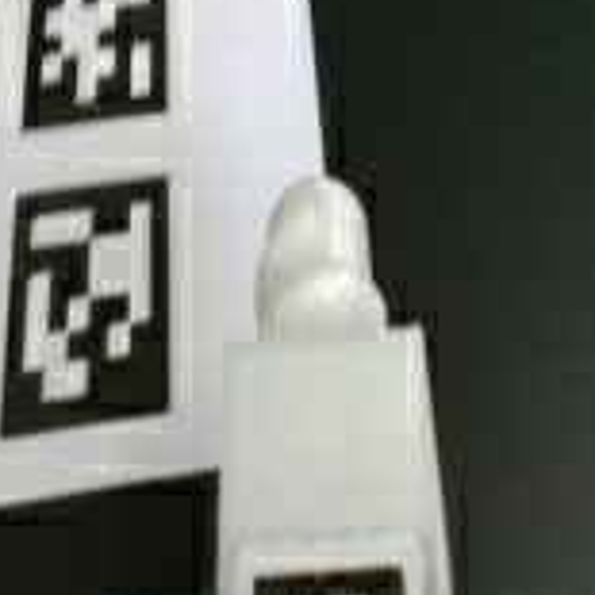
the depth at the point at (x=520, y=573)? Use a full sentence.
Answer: From where the picture was taken, the point at (x=520, y=573) is about 15.9cm away.
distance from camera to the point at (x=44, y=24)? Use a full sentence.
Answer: The point at (x=44, y=24) is at a depth of 21.2cm.
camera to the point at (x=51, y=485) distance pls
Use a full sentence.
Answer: The picture puts the point at (x=51, y=485) at a depth of 16.4cm.
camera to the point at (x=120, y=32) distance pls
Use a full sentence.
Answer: The range from the camera to the point at (x=120, y=32) is 21.1cm.
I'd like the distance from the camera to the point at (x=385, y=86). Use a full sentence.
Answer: The camera is separated from the point at (x=385, y=86) by 20.6cm.
